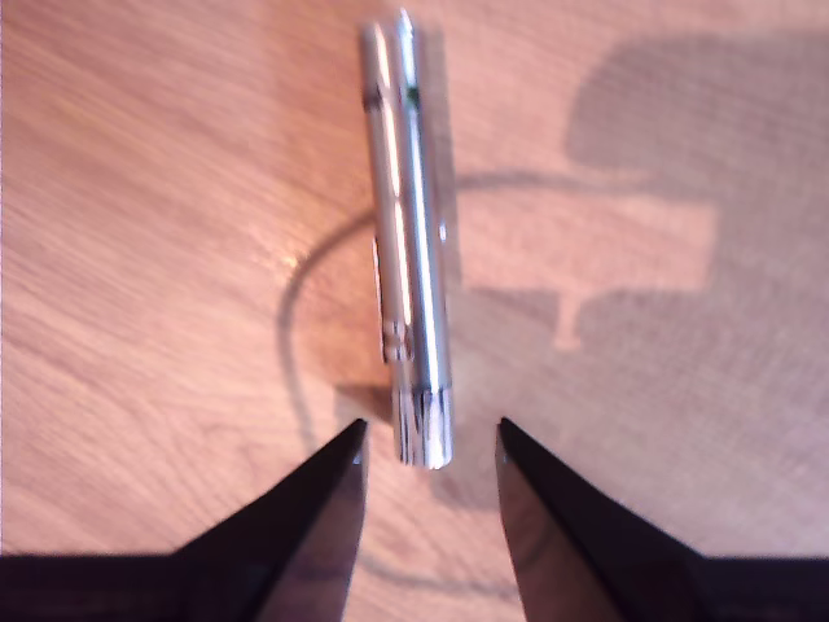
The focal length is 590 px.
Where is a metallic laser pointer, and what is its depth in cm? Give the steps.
Position in the image: (409, 236)
Opposite edges: (375, 243), (444, 238)
Apparent span = sqrt((444 - 375)**2 + (243 - 238)**2) = 69 px
Real span ~ 1.9 cm
Distance from the camera = focal length * real span / apparent span = 590 * 1.9 / 69 = 16.2 cm
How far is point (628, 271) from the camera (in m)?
0.159
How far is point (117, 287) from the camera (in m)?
0.176
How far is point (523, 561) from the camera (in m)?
0.108
